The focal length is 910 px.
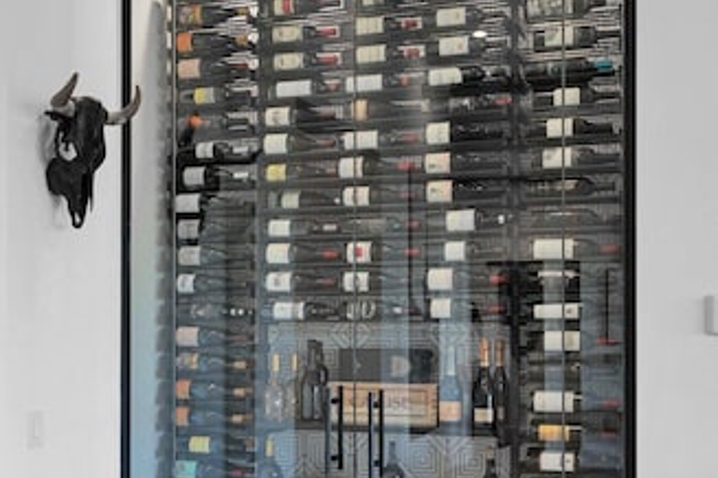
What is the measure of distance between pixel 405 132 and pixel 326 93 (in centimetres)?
31

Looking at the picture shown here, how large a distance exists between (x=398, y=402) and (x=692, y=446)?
3.01ft

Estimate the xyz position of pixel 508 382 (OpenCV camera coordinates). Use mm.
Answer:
(475, 459, 2868)

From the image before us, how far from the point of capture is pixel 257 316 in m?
3.16

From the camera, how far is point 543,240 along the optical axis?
112 inches

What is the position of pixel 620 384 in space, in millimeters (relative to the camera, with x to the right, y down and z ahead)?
(782, 438, 2698)

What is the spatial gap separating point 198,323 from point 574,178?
54.8 inches

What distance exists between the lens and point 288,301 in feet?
10.2

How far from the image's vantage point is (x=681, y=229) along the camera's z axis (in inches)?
104

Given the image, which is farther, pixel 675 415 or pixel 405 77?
pixel 405 77

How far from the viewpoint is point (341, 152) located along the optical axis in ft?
10.2

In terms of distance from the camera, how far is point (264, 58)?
3216 mm

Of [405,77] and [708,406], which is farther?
[405,77]

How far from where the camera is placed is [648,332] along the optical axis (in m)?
2.63

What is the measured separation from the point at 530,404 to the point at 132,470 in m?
1.42

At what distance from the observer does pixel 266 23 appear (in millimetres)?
3220

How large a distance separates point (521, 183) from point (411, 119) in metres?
0.43

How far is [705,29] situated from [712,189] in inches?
18.0

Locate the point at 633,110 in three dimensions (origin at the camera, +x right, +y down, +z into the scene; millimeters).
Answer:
(804, -372, 2721)

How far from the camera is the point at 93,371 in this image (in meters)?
3.07
